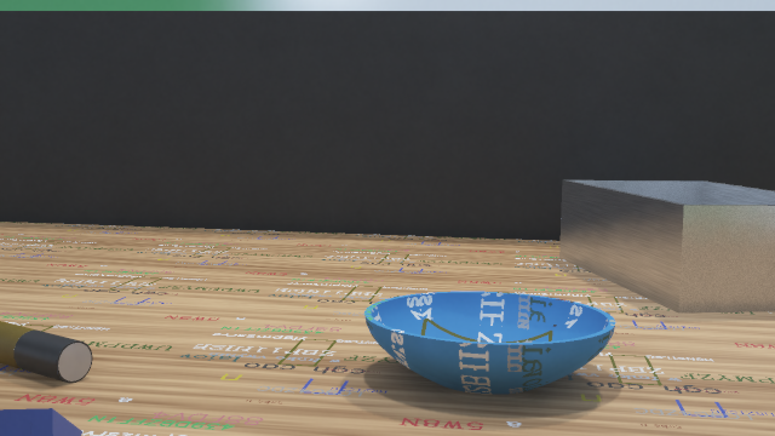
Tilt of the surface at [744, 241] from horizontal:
90 deg
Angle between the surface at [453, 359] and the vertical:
31 deg
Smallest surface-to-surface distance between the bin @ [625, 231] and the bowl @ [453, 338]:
14.5cm
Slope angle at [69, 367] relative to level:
90 deg
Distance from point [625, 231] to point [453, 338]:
24.2cm
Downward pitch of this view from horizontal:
6 deg
